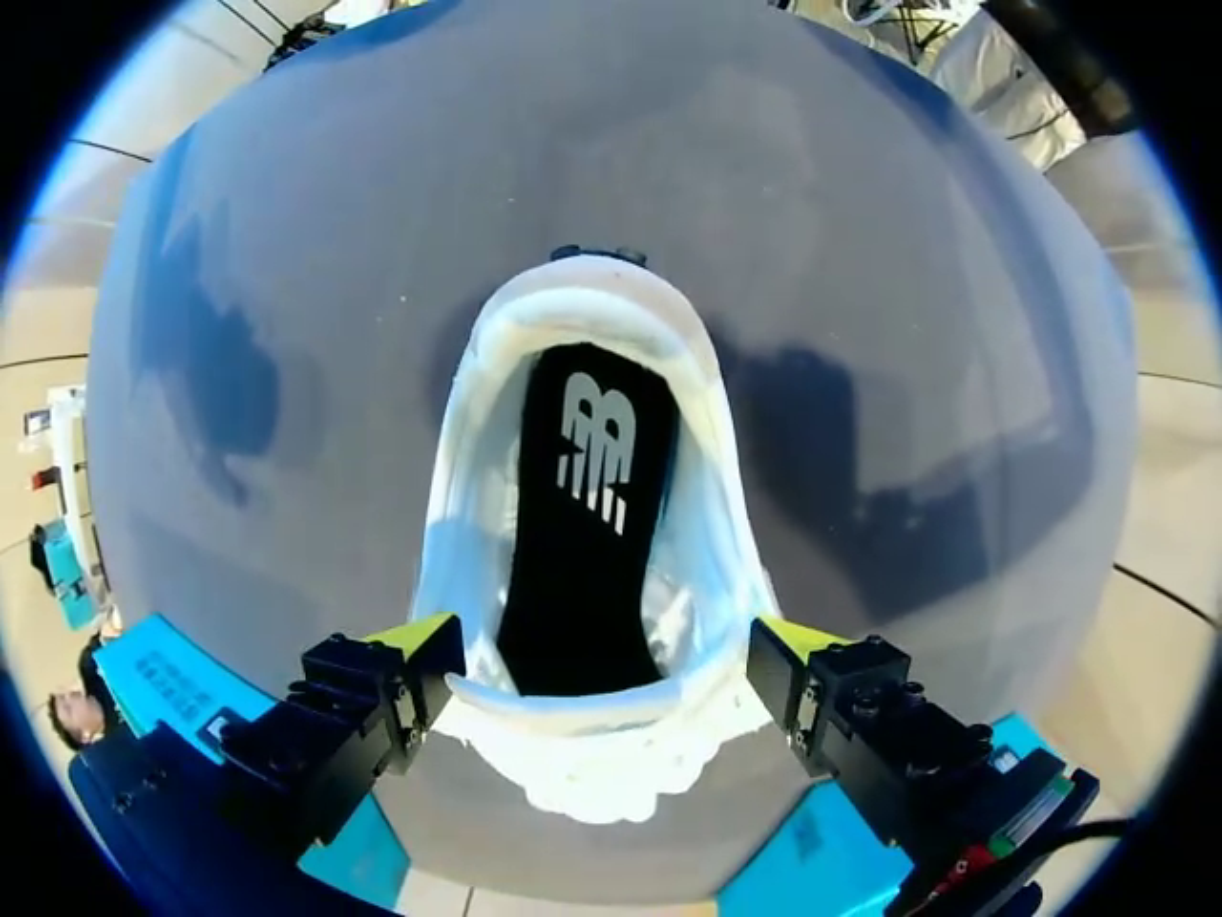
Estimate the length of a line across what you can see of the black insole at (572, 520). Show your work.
True size ≈ 5.4 cm
Edges: (517, 516), (656, 527)
Apparent size = √((656 - 517)² + (527 - 516)²) = 139 px
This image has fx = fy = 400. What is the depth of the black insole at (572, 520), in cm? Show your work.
Distance = focal length · true size / apparent size = 400 · 5.4 / 139 = 15.5 cm
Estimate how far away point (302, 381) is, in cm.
18.8
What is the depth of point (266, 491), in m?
0.200
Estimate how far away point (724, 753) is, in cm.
22.6
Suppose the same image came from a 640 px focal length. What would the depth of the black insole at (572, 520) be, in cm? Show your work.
Distance = focal length · true size / apparent size = 640 · 5.4 / 139 = 24.9 cm
